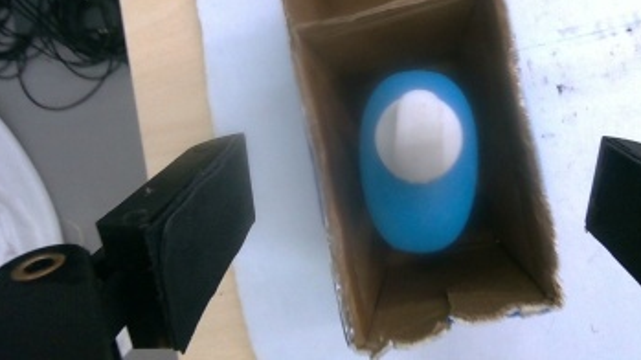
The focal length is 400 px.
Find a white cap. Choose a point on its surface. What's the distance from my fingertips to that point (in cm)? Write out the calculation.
Where the fingertips would meet: at (414, 166), depth ≈ 11.4 cm
White cap: at (419, 135), depth ≈ 14.5 cm
Forward = object depth - fingertip depth = 14.5 - 11.4 = 3.1 cm
Right of the fingertips ≈ 0.4 cm
Down from the fingertips ≈ -0.9 cm
Distance = √(forward² + right² + down²) = √(3.1² + 0.4² + (-0.9)²) = 3.3 cm
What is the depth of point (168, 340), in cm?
6.7
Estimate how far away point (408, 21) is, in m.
0.203
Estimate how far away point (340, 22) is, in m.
0.186
